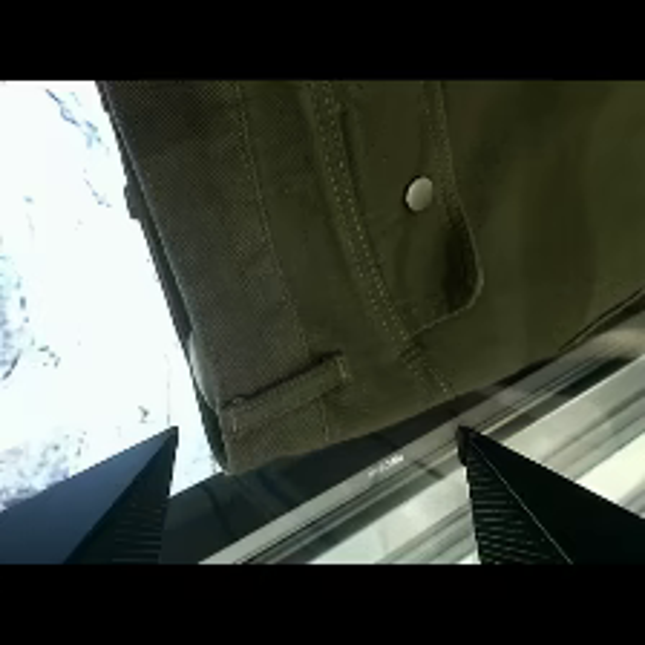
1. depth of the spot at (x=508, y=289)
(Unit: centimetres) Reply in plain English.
The estimated depth of the spot at (x=508, y=289) from the camera is 32.4cm.
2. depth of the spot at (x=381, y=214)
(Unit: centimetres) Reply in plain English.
The distance from the camera to the spot at (x=381, y=214) is 28.0cm.
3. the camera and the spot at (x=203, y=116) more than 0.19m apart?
Yes.
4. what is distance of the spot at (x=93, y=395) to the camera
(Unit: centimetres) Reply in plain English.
From the viewpoint of this photo, the spot at (x=93, y=395) is 27.1cm away.
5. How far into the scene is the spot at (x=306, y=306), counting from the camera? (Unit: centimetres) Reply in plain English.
The camera is separated from the spot at (x=306, y=306) by 27.7cm.
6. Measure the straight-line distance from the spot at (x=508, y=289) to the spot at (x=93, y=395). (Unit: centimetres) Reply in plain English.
A straight line from the spot at (x=508, y=289) to the spot at (x=93, y=395) would be 19.1cm long.
